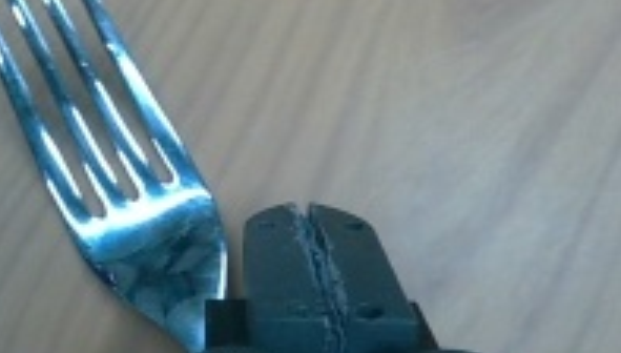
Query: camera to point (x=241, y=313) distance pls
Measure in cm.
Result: 8.1 cm.
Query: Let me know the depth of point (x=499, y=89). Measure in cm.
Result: 13.8 cm.
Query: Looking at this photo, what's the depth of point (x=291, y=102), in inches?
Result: 5.1 in.
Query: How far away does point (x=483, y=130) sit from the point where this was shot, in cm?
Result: 13.5 cm.
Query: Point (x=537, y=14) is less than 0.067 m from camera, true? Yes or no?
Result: No.
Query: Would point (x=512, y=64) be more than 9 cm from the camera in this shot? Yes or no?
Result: Yes.
